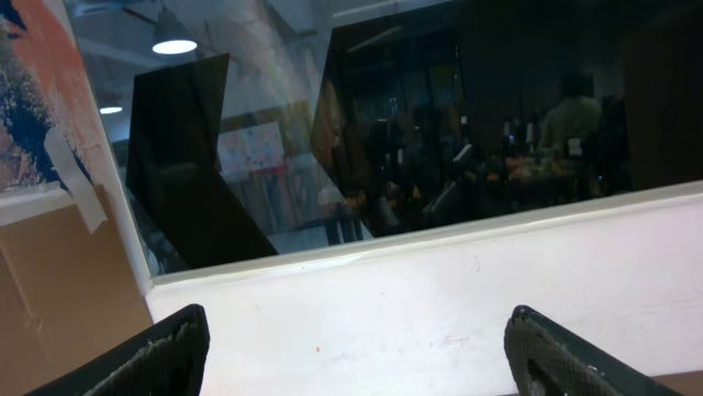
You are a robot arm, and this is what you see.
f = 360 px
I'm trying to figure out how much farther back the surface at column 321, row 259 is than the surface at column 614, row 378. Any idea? The distance from the camera to the surface at column 321, row 259 exceeds that to the surface at column 614, row 378 by 68.9 cm.
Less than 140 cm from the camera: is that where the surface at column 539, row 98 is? yep
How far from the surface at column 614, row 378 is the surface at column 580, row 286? A straight line from the surface at column 580, row 286 to the surface at column 614, row 378 would be 77.7 cm long.
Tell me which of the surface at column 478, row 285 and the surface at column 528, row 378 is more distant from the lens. Between the surface at column 478, row 285 and the surface at column 528, row 378, the one lying at greater depth is the surface at column 478, row 285.
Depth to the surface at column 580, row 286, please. In camera coordinates, the surface at column 580, row 286 has a depth of 70.3 cm.
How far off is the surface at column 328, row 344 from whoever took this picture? The camera sees the surface at column 328, row 344 at a depth of 76.6 cm.
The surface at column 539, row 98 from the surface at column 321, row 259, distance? The direct distance between the surface at column 539, row 98 and the surface at column 321, row 259 works out to 53.3 cm.
